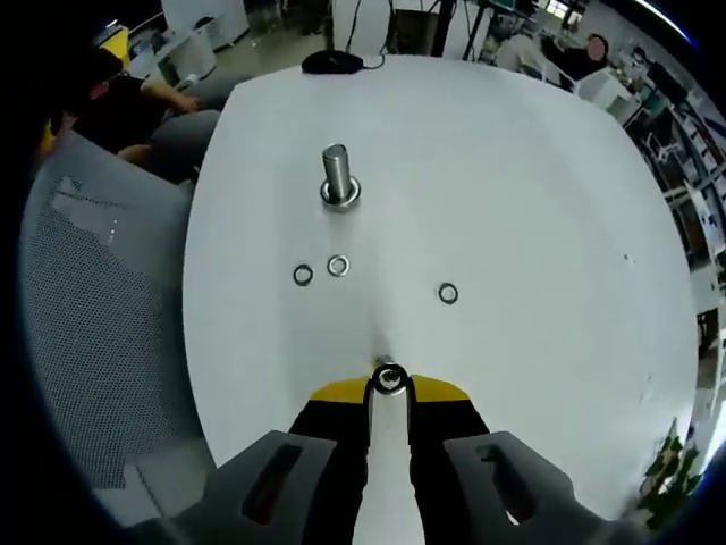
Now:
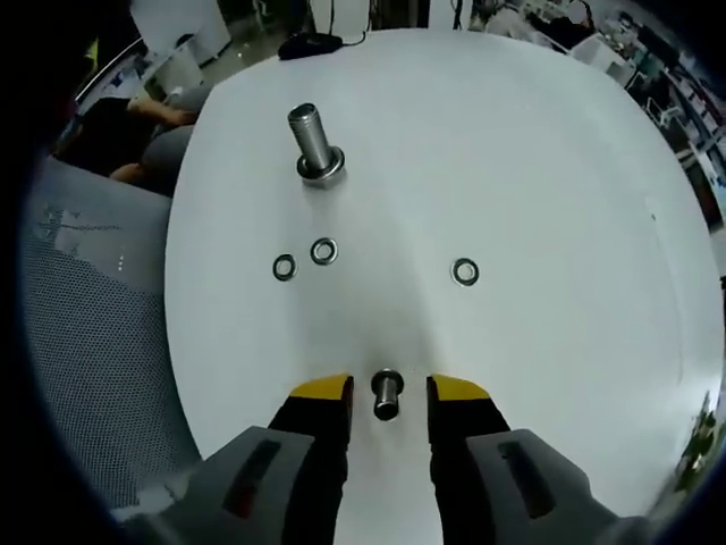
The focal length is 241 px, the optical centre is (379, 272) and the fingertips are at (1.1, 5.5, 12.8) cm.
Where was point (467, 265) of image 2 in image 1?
[450, 289]
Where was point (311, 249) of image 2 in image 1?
[327, 262]
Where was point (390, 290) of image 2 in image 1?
[389, 303]
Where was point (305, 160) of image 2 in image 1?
[328, 187]
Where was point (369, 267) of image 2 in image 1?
[373, 283]
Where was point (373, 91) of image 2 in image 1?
[388, 122]
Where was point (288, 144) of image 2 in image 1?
[307, 161]
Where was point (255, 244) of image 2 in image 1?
[274, 252]
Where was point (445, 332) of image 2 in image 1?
[428, 340]
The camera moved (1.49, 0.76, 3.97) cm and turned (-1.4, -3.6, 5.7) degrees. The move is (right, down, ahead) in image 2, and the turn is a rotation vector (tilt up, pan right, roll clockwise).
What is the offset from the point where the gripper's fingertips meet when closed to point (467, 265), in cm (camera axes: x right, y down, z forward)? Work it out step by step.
Same point in image 1: (450, 289)
Lens distortion: too large to triangulate
Estimated depth ≈ 15.7 cm
Right of the camera ≈ 6.0 cm
Down from the camera ≈ -0.4 cm
Offset = (right, down, depth) − fingertips = (6.0, -0.4, 15.7) − (1.1, 5.5, 12.8) = (4.9, -5.9, 2.9) cm
Would closing now pinch that exact spot? no
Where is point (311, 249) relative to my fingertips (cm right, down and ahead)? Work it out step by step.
Same point in image 1: (327, 262)
Lens distortion: small
Corrected for the turn = (327, 262) rotated by (1.4, 3.6, -5.7) degrees = (342, 261)
Disparity in x = 342 − 311 = 31 px
Pixels from centre = 342 − 379 = -37 px
Depth = (focal length × move right − pixels from centre × move ahead) ÷ disparity = (241 × 1.49 − (-37) × 3.97) ÷ 31 = (359.09 − (-146.89)) ÷ 31 = 505.98 ÷ 31 = 16.3 cm
Right of the camera ≈ -4.8 cm
Down from the camera ≈ -1.6 cm
Offset = (right, down, depth) − fingertips = (-4.8, -1.6, 16.3) − (1.1, 5.5, 12.8) = (-5.9, -7.1, 3.5) cm
Would closing now pinch that exact spot? no
